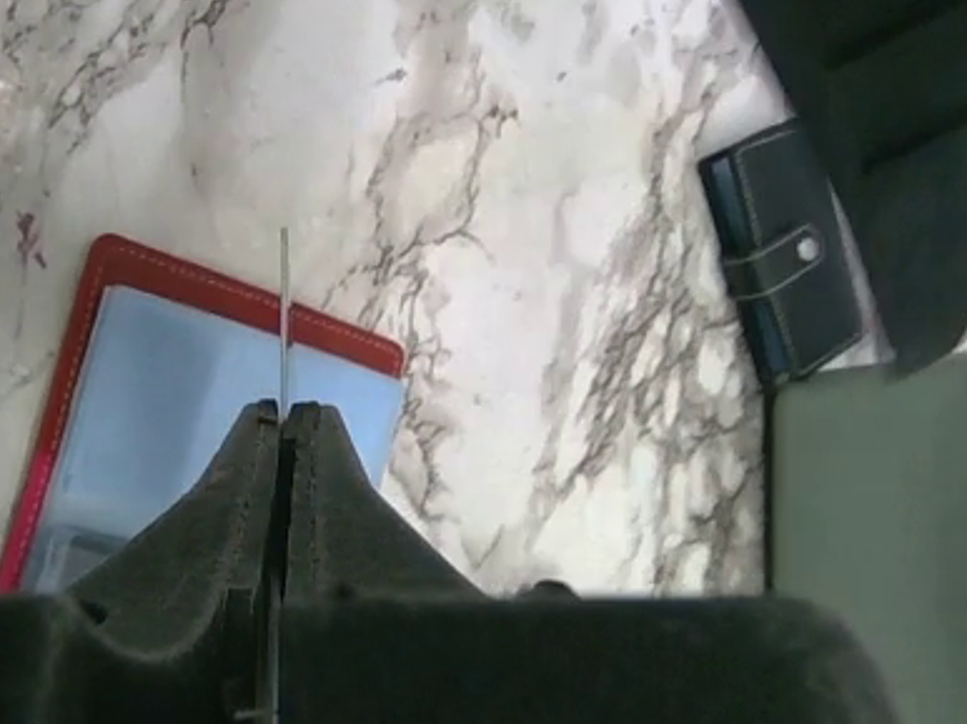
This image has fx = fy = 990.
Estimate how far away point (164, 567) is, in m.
0.085
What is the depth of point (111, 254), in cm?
25.3
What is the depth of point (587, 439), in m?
0.362
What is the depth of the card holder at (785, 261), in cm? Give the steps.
Actual size ≈ 10.3 cm
Edge pixels: (746, 141), (820, 364)
Size in pixels = √((820 − 746)² + (364 − 141)²) = 235 px
Depth = focal length × actual size ÷ size in pixels = 990 × 10.3 ÷ 235 = 43.4 cm
